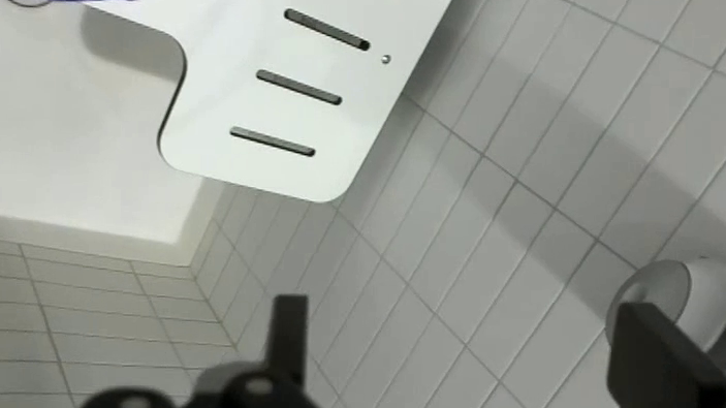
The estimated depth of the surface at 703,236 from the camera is 31.7 inches.
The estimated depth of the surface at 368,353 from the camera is 47.0 inches.
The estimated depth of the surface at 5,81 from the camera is 53.2 inches.
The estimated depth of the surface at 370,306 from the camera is 47.9 inches.
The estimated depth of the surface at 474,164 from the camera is 43.6 inches.
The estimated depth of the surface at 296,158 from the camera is 45.9 inches.
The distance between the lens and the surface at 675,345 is 5.6 inches.
